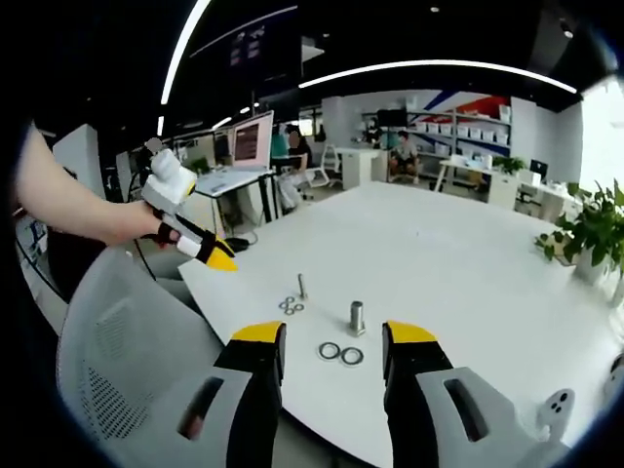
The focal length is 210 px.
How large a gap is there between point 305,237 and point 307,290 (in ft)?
0.810

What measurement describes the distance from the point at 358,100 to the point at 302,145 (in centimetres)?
412.3

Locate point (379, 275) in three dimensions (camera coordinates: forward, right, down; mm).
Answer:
(453, 123, 98)

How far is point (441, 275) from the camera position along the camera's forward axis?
16.76 inches

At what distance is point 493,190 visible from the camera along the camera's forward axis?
204.5 centimetres

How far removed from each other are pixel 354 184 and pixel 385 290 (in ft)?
11.282

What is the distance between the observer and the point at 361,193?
3.490 ft

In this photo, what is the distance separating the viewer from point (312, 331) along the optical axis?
0.324 meters

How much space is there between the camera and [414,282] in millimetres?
418

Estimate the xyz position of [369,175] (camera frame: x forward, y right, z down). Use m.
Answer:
(3.744, 0.819, -1.070)

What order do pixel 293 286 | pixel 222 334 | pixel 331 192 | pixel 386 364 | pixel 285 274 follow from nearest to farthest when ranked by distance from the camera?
pixel 386 364
pixel 222 334
pixel 293 286
pixel 285 274
pixel 331 192

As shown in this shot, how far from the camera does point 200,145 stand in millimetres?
4192

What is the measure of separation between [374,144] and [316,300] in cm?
467.6

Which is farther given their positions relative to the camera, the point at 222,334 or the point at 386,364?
the point at 222,334

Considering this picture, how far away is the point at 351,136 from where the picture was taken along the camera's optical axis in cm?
568.3

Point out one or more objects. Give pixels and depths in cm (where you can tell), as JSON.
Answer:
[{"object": "grey mesh chair", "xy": [117, 356]}, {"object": "monitor", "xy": [253, 136], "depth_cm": 80.4}]

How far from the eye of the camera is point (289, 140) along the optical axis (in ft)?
7.467

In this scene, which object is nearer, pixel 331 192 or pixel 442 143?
pixel 331 192
